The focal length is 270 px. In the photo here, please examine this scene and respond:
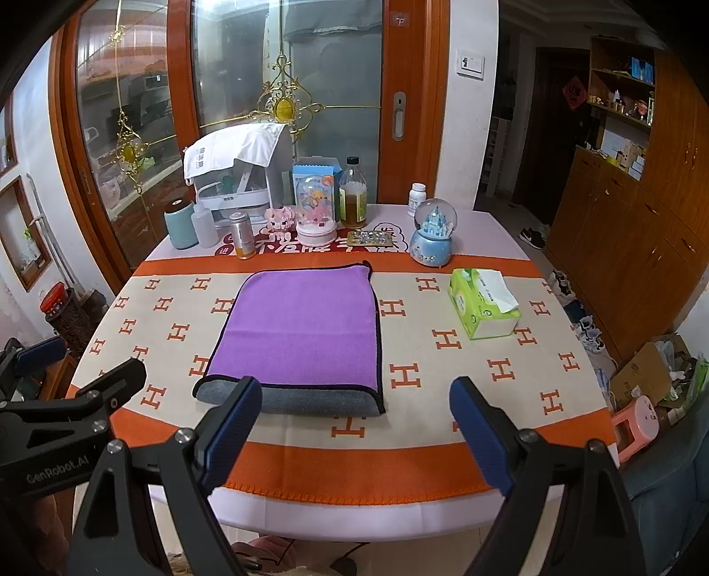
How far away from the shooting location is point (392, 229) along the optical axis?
2.424 feet

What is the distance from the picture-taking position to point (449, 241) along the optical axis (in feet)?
1.89

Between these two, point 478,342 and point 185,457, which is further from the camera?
point 478,342

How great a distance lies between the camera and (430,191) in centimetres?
83.6

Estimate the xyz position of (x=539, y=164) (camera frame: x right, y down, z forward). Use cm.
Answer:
(212.6, -162.5, 229.8)

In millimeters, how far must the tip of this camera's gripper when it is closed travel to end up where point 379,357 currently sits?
312

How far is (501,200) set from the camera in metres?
2.91

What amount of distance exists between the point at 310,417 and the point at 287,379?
0.07 metres

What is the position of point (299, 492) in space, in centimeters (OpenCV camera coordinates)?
(-7.3, 24.2, 28.4)

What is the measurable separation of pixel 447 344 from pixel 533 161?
321.7 cm

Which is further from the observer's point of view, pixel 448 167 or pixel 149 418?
pixel 448 167

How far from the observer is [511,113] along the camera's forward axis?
215.4cm

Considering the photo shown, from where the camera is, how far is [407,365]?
16.89 inches

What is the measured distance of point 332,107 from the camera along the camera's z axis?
664 millimetres

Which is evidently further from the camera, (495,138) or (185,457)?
(495,138)

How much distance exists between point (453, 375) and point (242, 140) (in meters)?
0.73

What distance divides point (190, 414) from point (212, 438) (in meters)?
0.37

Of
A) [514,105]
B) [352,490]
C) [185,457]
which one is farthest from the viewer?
[514,105]

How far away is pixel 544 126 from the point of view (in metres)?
1.96

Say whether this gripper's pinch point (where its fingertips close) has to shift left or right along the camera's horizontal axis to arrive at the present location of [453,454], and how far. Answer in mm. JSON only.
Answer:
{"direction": "right", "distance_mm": 136}

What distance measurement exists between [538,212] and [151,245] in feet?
11.76

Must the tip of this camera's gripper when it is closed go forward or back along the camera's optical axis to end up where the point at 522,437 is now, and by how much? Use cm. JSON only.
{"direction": "back", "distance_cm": 5.5}

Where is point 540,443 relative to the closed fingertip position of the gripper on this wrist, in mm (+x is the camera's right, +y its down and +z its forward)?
(64, 12, -60)

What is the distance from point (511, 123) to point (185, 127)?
327.1 centimetres

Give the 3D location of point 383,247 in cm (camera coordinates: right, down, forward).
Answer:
(7.1, -14.5, 66.9)

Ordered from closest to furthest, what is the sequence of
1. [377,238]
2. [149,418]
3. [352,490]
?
[352,490], [149,418], [377,238]

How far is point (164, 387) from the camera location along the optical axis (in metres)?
0.38
